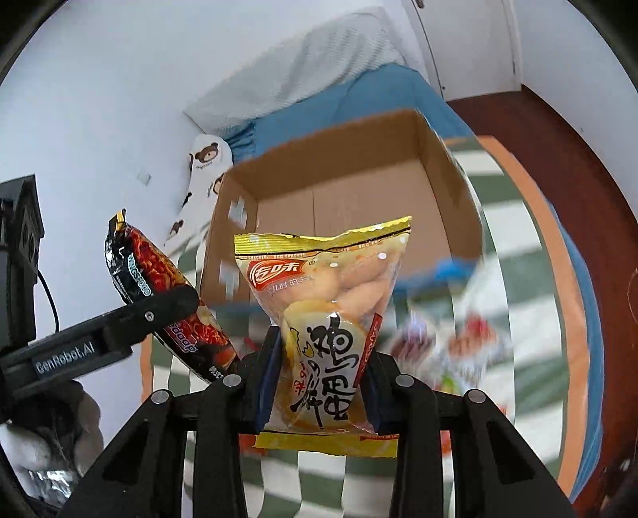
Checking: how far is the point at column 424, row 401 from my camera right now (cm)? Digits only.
6.3
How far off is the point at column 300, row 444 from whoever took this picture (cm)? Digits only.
10.7
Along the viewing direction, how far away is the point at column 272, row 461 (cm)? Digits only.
30.1
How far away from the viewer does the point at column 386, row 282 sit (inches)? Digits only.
3.7
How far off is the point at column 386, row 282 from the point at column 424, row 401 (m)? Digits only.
0.048
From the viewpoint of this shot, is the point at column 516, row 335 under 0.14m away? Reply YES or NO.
NO.
